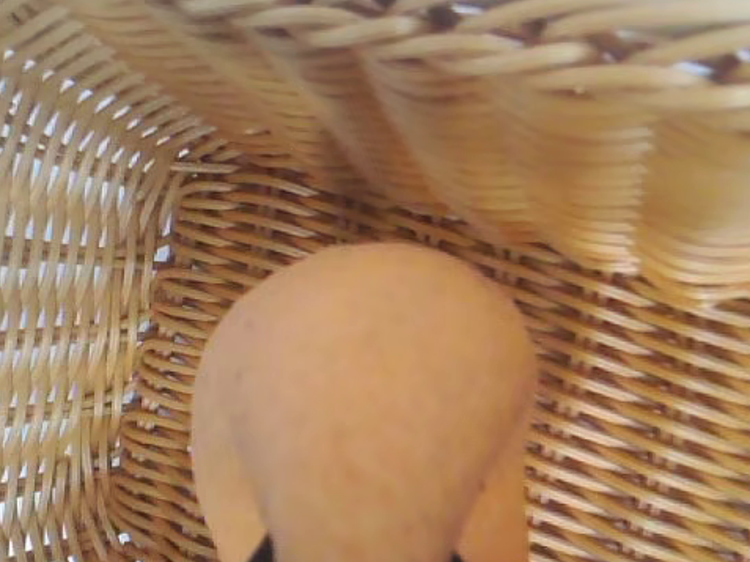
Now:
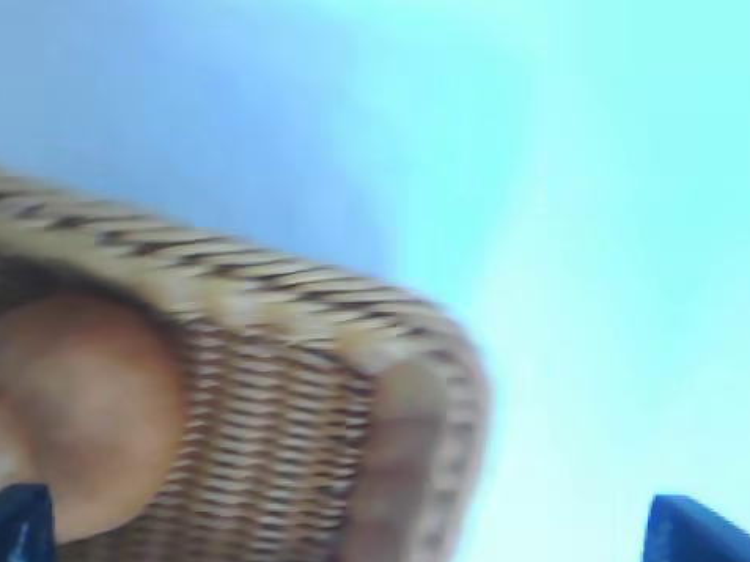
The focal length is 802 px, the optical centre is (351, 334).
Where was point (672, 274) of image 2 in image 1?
out of view
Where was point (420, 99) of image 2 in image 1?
out of view
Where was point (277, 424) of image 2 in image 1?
out of view
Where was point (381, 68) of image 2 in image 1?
out of view
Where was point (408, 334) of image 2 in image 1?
out of view
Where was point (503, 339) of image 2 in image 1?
out of view
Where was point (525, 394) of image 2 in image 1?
out of view
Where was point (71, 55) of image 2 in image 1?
out of view
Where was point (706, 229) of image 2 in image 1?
out of view
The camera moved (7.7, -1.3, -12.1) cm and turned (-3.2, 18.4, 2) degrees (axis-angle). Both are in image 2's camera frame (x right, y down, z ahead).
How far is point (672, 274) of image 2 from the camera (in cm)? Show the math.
Same point in image 1: out of view, so can't triangulate
Depth ≈ 30.6 cm
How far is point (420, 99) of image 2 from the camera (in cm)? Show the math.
Same point in image 1: out of view, so can't triangulate
Depth ≈ 30.5 cm
